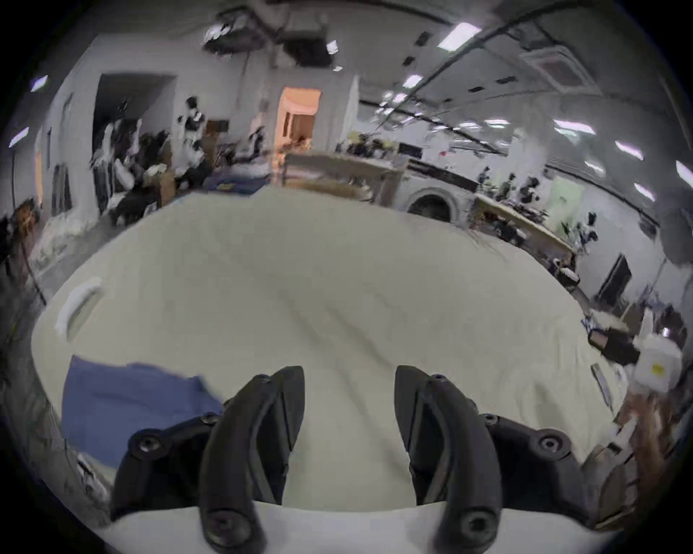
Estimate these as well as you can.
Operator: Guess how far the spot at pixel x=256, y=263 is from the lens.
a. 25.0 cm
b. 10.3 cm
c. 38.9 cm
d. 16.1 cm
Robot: c.
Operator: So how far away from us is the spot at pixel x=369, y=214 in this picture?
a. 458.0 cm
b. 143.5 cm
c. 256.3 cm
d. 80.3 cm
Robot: d.
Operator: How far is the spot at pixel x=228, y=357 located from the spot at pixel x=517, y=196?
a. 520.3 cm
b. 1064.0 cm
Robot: a.
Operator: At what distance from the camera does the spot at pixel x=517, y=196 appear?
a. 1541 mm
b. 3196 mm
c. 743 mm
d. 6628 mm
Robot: b.
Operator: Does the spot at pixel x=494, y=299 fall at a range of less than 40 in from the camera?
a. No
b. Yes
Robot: b.
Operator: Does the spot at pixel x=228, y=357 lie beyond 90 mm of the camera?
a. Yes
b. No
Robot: a.
